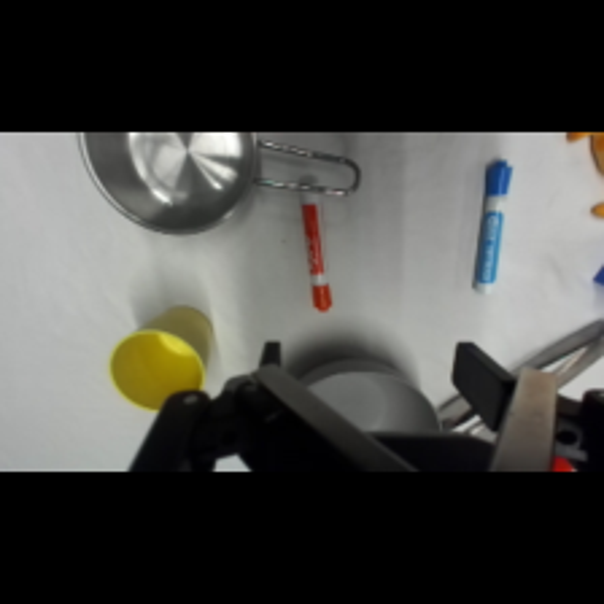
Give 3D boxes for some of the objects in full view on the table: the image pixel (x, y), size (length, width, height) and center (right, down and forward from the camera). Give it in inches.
1. blue marker: [500, 176], [4.7, 0.8, 0.6], [7.2, -2.7, 12.5] in
2. stainless steel pan: [163, 182], [8.0, 3.2, 2.1], [-2.4, -4.1, 11.0] in

